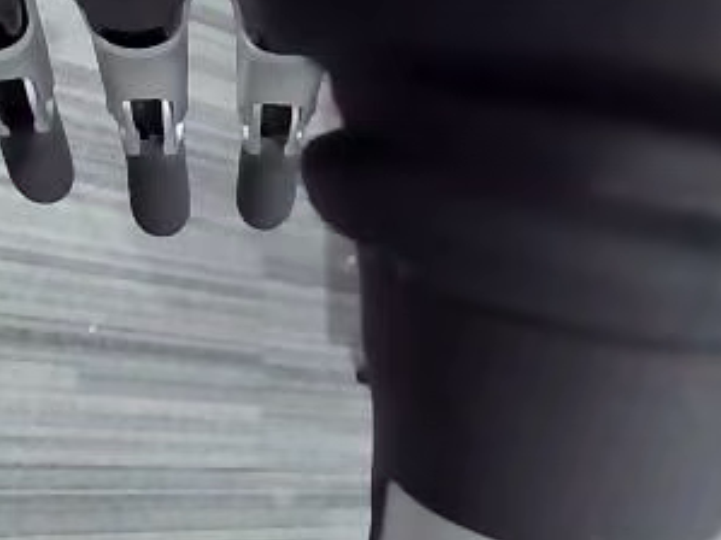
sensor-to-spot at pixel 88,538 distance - 58.6 cm
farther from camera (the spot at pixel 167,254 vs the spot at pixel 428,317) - the spot at pixel 167,254
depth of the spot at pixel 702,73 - 4.7 cm
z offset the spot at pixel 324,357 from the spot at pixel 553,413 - 71.8 cm
